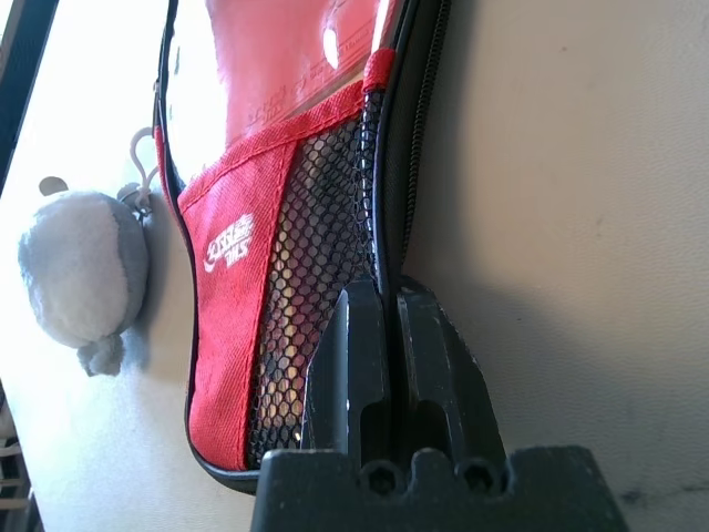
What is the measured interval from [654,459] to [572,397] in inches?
0.69

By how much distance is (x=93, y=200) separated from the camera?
0.24 meters

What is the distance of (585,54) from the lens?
0.11 metres

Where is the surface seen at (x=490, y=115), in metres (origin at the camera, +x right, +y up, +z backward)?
(0.040, 0.042, -0.123)

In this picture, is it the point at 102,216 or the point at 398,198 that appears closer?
the point at 398,198

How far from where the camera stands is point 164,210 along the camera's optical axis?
25.7 centimetres

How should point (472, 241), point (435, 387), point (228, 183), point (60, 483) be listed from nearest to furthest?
point (435, 387), point (472, 241), point (228, 183), point (60, 483)

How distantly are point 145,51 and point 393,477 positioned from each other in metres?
0.36

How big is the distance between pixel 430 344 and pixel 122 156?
0.997ft

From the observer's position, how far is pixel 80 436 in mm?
274

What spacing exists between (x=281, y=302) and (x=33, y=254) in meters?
0.17

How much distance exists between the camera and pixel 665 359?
0.09 m

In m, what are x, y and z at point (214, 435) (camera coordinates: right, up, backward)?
(-0.047, -0.059, -0.152)

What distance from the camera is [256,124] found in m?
0.17

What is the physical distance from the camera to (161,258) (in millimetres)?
250

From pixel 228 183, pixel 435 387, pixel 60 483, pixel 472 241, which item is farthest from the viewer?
pixel 60 483

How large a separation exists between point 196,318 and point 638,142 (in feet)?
0.56

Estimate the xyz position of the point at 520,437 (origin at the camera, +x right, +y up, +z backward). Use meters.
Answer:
(0.041, -0.040, -0.102)

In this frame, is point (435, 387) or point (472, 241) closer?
point (435, 387)

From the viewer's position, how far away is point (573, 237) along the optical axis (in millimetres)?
101

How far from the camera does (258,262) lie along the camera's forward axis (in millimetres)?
150

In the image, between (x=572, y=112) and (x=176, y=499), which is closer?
(x=572, y=112)

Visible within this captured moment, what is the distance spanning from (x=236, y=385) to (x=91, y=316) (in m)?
0.13
